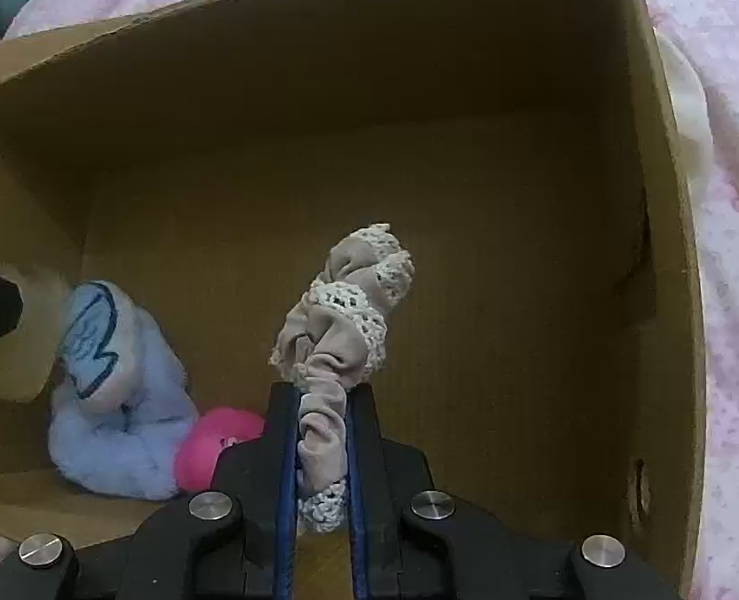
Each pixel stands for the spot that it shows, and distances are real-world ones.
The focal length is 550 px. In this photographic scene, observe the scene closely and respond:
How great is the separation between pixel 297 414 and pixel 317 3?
12.2cm

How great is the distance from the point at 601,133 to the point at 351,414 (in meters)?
0.148

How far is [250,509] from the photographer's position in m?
0.084

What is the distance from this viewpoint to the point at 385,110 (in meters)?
0.222

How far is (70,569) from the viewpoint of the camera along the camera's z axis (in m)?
0.065

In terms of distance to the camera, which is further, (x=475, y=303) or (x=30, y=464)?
(x=30, y=464)

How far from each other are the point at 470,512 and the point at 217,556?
0.039 meters

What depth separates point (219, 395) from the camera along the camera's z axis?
0.237m

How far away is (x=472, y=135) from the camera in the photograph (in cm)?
22.3

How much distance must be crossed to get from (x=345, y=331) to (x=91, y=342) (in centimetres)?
13.9

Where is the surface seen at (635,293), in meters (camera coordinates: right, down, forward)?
(0.084, -0.001, 0.158)

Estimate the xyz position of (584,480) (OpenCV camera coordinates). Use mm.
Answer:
(82, 69, 189)

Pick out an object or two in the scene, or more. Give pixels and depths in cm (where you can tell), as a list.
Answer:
- beige lace-trimmed scrunchie [342,322]
- plush toy [127,404]: 21.3 cm
- open cardboard box [668,198]: 11.2 cm

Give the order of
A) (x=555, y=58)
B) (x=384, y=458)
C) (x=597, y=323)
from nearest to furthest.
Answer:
(x=384, y=458), (x=555, y=58), (x=597, y=323)

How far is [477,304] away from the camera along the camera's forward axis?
0.213 meters

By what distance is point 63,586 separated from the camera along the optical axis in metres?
0.061

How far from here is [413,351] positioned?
0.713 feet

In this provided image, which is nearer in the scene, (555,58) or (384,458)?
(384,458)
